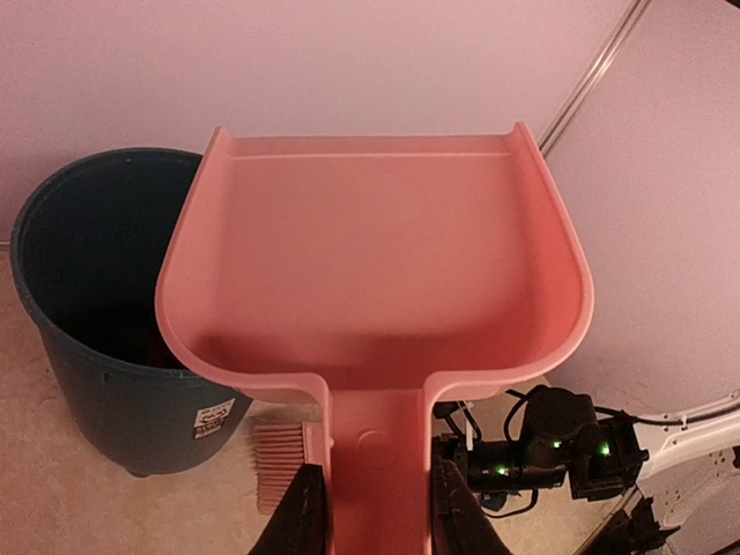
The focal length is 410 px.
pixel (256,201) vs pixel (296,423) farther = pixel (296,423)
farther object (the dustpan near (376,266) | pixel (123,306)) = pixel (123,306)
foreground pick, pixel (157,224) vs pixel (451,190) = pixel (451,190)
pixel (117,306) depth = 397 mm
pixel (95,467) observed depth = 342 mm
